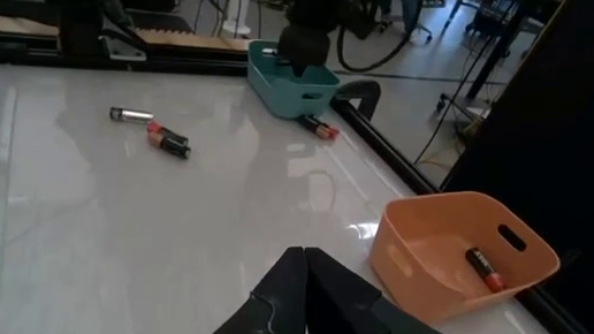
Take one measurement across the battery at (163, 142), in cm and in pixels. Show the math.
Physical span ≈ 5.3 cm
Endpoints: (147, 135), (189, 154)
Apparent span = sqrt((189 - 147)^2 + (154 - 135)^2) = 46 px
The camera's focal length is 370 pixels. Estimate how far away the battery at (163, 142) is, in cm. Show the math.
Distance from the camera = focal length * physical span / apparent span = 370 * 5.3 / 46 = 42.6 cm
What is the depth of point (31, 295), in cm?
25.6
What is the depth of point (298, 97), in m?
0.51
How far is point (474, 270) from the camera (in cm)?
37.2
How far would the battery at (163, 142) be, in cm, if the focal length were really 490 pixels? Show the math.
Distance from the camera = focal length * physical span / apparent span = 490 * 5.3 / 46 = 56.5 cm
